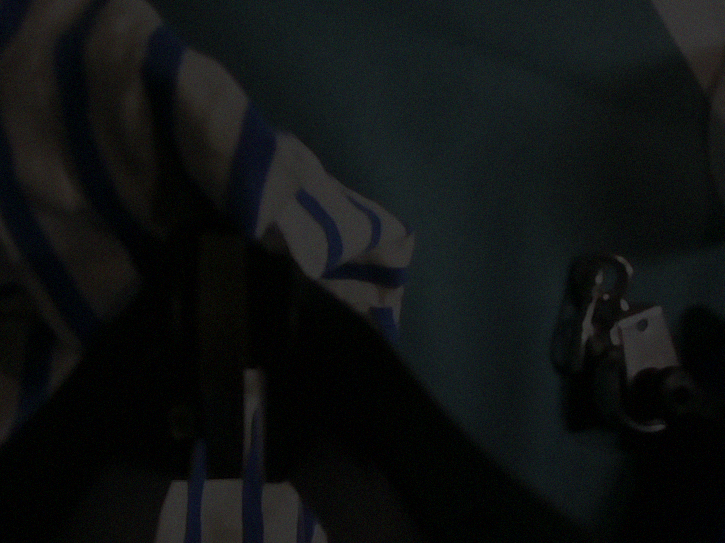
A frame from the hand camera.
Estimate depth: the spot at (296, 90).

Its depth is about 16 centimetres.

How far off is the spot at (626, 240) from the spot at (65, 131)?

approx 20 centimetres

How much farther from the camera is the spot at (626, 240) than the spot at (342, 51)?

7 centimetres.

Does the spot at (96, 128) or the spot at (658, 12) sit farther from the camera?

The spot at (658, 12) is the more distant one.

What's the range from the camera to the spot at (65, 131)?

I'd estimate 10 centimetres.

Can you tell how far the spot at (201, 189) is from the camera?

Maybe 11 centimetres.

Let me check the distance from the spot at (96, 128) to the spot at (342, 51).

Around 8 centimetres, point to point.

